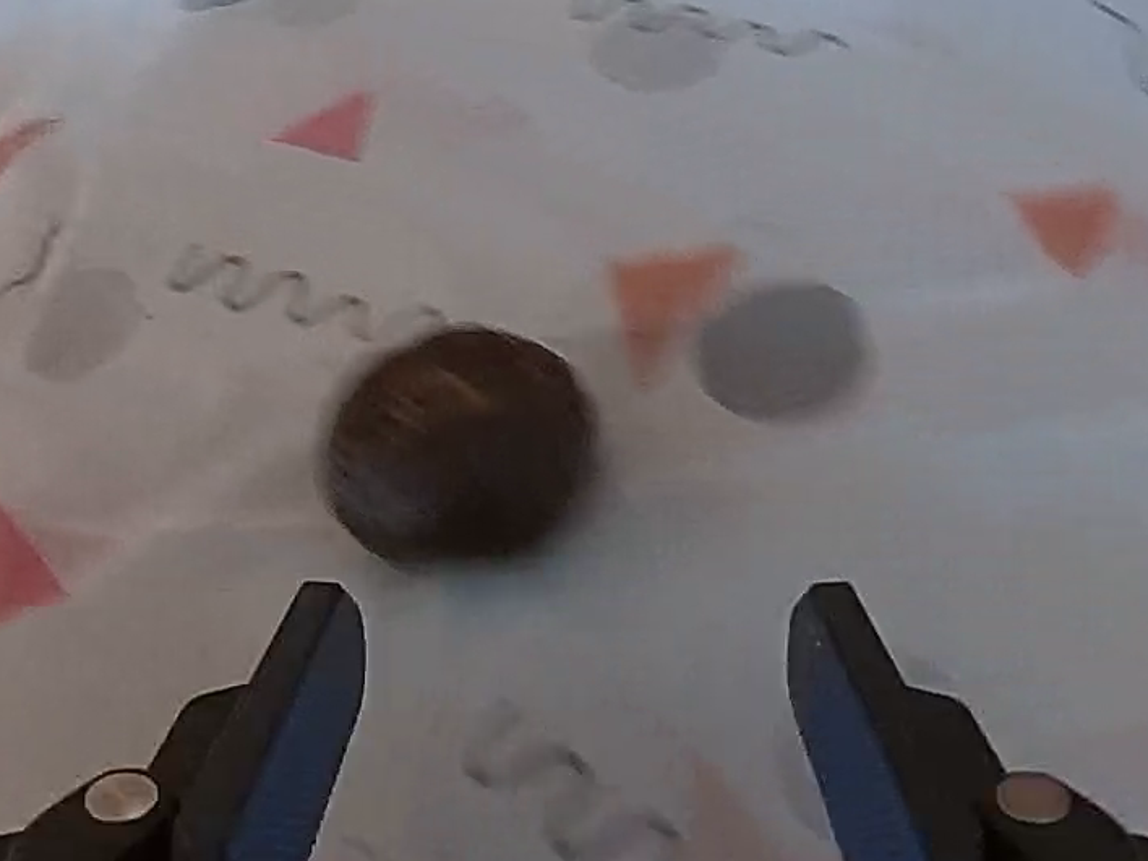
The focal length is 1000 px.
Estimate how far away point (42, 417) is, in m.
0.187
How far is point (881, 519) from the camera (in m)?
0.151
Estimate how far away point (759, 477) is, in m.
0.159
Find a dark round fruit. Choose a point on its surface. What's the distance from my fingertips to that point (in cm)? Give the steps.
Where the fingertips would meet: at (580, 610), depth ~ 12.9 cm
Dark round fruit: at (464, 438), depth ~ 14.8 cm
Ahead = object depth - fingertip depth = 14.8 - 12.9 = 1.9 cm
Right of the fingertips ~ -1.7 cm
Down from the fingertips ~ -2.1 cm
Total distance = sqrt(ahead**2 + right**2 + down**2) = sqrt(1.9**2 + (-1.7)**2 + (-2.1)**2) = 3.3 cm
